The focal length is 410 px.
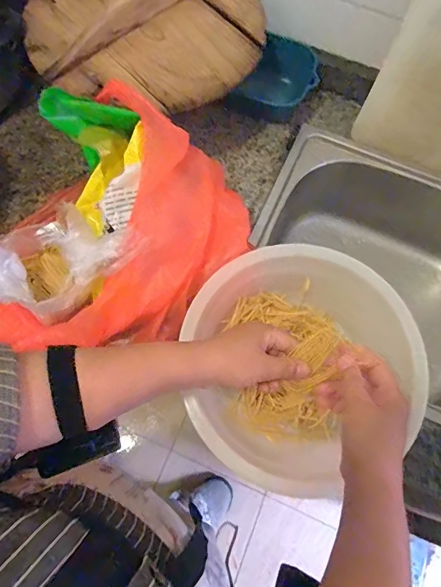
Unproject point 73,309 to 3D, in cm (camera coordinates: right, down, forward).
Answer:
(-17.0, 1.8, 46.5)

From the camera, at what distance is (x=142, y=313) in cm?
46.5

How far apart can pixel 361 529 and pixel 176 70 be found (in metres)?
0.55

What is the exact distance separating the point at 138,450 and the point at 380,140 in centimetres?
101.8

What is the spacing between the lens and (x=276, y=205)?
650 millimetres

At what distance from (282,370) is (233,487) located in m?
0.95

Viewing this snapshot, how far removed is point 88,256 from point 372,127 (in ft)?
1.64

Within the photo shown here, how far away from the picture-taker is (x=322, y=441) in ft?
1.67

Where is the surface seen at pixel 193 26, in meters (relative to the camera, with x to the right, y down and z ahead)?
(-0.038, -0.373, 0.558)

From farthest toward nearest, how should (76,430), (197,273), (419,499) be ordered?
(419,499) > (197,273) > (76,430)

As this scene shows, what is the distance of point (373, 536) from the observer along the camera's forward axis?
1.046 feet

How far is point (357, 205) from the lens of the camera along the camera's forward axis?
797mm

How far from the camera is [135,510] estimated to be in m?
0.39

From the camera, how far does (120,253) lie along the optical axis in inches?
17.43

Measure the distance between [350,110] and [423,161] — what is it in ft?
0.52

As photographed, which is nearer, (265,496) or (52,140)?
(52,140)

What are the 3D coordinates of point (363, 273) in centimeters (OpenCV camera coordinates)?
(16.7, -2.4, 47.9)

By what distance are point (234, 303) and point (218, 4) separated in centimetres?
43.5

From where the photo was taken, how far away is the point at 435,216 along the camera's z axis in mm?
773

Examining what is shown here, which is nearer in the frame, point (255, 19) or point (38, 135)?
point (255, 19)

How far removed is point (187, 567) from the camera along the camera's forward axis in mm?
381

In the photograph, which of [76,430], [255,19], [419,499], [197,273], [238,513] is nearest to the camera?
[76,430]

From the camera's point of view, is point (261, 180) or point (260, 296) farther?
point (261, 180)
